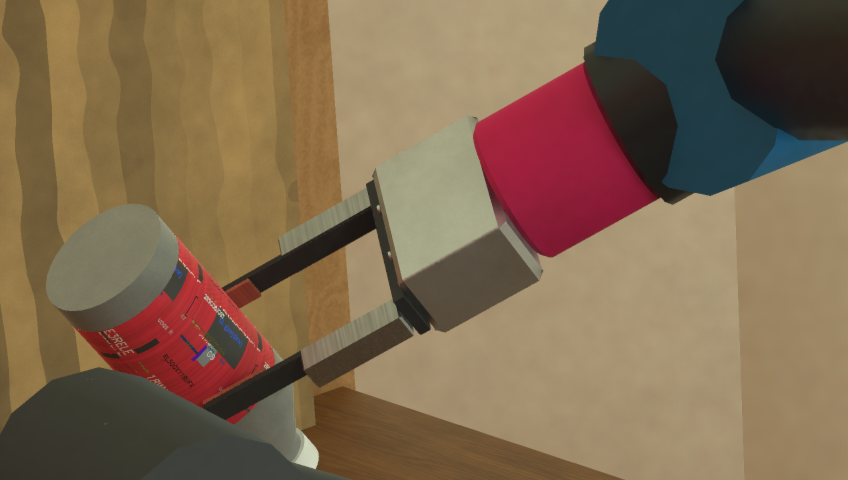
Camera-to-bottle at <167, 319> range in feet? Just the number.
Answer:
4.7
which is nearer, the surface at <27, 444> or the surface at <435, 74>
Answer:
surface at <27, 444>
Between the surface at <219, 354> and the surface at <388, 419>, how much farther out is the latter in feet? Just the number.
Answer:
2.6
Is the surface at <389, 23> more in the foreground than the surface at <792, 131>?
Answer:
no
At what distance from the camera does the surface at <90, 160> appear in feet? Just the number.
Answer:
6.8
